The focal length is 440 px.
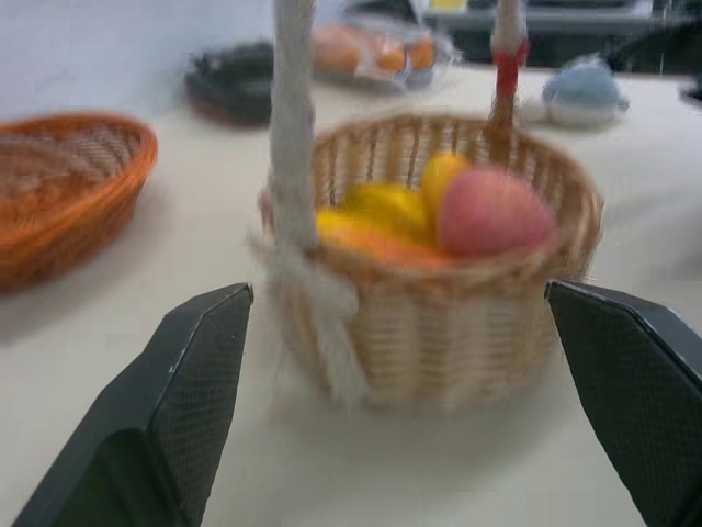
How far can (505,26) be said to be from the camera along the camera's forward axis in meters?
0.266

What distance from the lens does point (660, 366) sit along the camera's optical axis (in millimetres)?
64

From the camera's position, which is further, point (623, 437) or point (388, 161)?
point (388, 161)

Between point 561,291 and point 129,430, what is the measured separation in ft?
0.286

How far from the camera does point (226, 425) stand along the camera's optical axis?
0.263 feet

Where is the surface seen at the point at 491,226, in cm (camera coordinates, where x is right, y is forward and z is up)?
(7.0, 21.4, 1.9)

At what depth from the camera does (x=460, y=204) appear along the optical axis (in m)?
0.227

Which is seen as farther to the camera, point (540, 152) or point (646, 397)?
point (540, 152)

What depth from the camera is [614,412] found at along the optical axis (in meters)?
0.075

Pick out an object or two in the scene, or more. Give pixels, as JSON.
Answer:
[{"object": "basket", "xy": [433, 318]}]

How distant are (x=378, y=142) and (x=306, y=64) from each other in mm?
190

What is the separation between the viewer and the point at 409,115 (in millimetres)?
332

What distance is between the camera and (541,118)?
0.585 m

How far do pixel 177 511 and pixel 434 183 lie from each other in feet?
0.823

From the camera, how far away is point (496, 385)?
220 millimetres

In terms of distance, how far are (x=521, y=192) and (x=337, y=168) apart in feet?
0.456

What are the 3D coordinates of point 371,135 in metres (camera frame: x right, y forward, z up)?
(0.016, 0.328, 0.098)

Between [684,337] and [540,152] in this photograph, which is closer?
[684,337]
